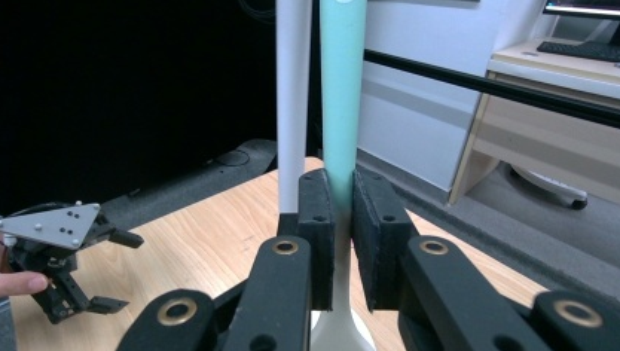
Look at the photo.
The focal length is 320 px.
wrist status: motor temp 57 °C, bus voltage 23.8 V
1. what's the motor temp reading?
57 °C
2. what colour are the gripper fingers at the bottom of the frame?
Black
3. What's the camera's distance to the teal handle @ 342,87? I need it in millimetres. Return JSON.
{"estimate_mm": 84}
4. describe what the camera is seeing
A black gripper is closed around an upright object above a wooden table, with a second gripper near a person's hand at the left and a desk with a keyboard in the background.
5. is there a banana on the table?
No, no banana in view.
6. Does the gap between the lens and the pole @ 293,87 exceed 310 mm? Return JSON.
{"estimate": false}
